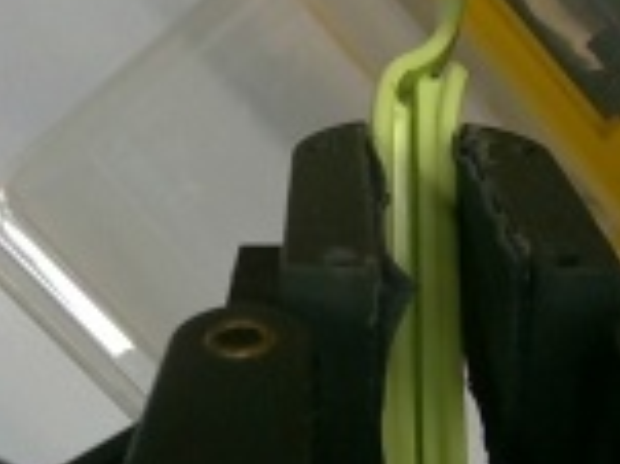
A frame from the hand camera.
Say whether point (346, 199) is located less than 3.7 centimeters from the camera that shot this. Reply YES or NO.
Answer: NO
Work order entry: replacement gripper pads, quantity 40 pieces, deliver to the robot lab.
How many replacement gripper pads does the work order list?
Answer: The work order lists 40 replacement gripper pads.
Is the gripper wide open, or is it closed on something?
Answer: It is closed on something, with its jaws pinching the item between them.
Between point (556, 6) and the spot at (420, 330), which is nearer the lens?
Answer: spot at (420, 330)
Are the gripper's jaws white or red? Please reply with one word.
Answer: Black
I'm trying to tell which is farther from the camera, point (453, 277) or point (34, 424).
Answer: point (34, 424)
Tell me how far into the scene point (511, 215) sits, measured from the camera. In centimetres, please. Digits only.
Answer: 8.3
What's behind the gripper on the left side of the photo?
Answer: A clear, see-through plastic item
